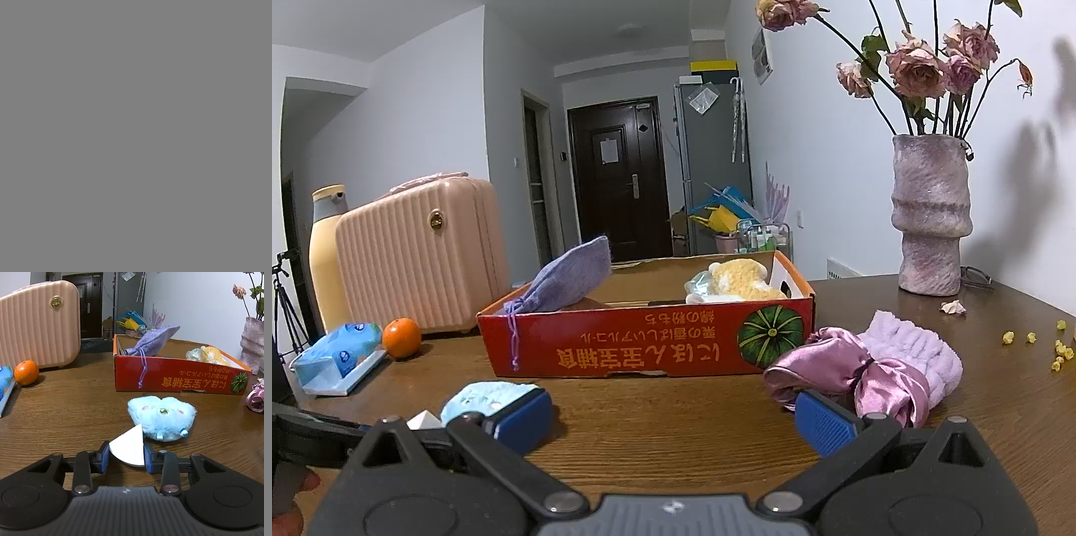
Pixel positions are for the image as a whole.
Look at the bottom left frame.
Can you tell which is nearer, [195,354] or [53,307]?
[53,307]

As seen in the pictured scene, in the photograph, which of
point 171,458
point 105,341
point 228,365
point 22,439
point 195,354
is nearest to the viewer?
point 171,458

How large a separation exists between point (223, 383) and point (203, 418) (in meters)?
0.124

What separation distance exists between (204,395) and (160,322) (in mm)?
1959

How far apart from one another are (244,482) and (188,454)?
12.5 cm

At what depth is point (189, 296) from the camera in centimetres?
115.4

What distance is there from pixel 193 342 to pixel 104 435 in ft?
1.429

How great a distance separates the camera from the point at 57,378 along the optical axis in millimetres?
320

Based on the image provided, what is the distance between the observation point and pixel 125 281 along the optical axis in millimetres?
2126

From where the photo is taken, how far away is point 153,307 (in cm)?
207.4

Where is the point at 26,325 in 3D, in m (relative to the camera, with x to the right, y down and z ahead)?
(-0.254, -0.193, 0.265)

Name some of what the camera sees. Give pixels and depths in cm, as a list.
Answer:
- light blue plush toy [161,418]: 16.9 cm
- red box [179,377]: 27.4 cm
- white wedge [130,446]: 13.8 cm

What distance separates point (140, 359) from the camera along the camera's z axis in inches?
9.69

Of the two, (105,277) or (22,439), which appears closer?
(22,439)

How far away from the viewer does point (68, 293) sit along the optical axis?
0.848 feet

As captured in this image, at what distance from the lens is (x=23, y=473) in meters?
0.059

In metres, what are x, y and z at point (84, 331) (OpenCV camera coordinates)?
(-1.415, -2.212, 4.071)

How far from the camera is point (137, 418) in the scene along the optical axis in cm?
18.4
